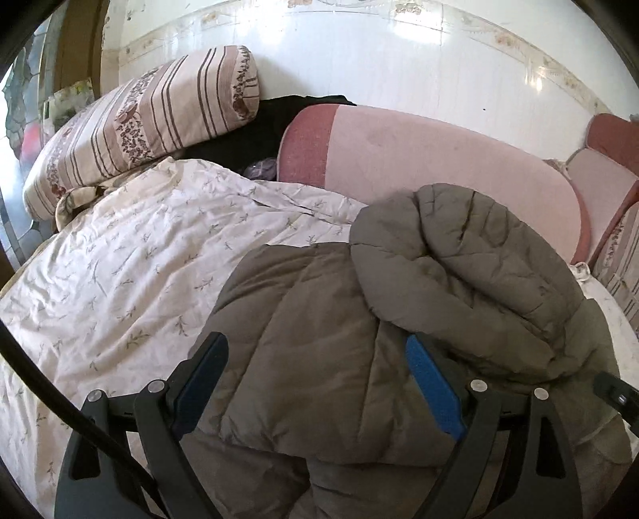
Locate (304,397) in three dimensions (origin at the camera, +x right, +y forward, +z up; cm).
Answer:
(-0.7, 11.5, -6.7)

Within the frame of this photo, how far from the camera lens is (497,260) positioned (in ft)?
0.536

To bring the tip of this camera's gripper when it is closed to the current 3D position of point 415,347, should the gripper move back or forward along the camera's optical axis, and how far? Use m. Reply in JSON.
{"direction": "back", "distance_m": 0.032}

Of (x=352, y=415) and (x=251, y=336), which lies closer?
(x=352, y=415)

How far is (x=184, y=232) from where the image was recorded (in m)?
0.328

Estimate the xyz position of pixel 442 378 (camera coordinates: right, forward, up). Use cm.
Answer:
(4.4, 7.3, -3.9)

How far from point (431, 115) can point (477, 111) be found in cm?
14.9

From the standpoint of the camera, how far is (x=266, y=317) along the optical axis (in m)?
0.162

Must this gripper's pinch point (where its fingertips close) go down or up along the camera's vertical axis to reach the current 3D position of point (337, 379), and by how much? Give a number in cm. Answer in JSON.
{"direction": "down", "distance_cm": 2.5}

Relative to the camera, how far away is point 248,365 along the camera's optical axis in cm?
13.4

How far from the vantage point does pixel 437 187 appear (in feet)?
0.802

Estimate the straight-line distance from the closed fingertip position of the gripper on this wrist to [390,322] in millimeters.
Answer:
56

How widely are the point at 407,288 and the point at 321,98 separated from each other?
549 millimetres

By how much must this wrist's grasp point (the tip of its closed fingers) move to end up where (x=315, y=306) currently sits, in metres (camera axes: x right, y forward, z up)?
(-0.002, 0.039, 0.008)

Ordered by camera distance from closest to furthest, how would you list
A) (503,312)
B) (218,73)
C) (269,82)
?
(503,312)
(218,73)
(269,82)

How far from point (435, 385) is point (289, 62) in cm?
75.9

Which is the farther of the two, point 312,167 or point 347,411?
point 312,167

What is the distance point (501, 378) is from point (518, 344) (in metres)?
0.026

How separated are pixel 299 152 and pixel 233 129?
160 millimetres

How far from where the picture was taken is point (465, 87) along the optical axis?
0.453 metres

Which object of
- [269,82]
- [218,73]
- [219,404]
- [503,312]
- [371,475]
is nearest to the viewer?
[371,475]

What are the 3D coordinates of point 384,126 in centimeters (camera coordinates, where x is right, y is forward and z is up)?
(12.1, 38.5, 25.6)

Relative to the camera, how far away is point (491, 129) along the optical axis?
501 millimetres

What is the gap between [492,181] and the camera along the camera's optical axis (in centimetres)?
35.5

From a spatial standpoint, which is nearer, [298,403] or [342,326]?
[298,403]

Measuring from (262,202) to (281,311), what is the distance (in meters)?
0.287

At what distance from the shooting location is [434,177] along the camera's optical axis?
36.8 cm
